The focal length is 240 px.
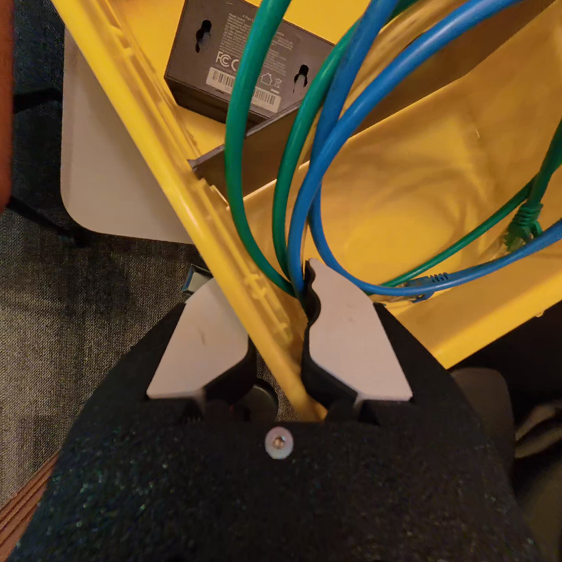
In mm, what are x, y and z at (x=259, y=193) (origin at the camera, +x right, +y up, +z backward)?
(-14, 58, -157)

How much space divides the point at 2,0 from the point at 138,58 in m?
0.095

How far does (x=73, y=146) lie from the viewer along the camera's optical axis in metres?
0.145

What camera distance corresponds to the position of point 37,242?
782mm

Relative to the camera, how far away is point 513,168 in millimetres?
163

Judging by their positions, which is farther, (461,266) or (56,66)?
(56,66)

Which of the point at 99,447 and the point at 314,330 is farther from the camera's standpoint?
the point at 314,330

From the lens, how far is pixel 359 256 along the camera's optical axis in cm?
17.5

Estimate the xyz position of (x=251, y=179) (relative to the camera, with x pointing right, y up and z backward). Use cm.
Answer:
(-1.7, 5.9, -13.8)

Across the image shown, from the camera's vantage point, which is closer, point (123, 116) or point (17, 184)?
point (123, 116)

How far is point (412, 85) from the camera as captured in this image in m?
0.137

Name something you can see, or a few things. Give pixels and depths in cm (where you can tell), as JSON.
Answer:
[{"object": "yellow bin", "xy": [194, 188]}, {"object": "blue plug", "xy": [422, 282], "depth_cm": 16.5}, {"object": "green plug", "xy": [523, 225], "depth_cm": 14.7}, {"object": "upturned black switch", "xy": [221, 37], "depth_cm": 12.4}, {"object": "black divider", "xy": [258, 161], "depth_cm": 12.2}]

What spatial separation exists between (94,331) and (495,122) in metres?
1.082

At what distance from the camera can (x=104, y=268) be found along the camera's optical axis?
0.808 meters

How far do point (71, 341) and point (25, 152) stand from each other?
629 millimetres

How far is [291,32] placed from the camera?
0.416ft

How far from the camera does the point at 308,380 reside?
75 mm

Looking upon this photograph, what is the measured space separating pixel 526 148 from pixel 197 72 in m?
0.207
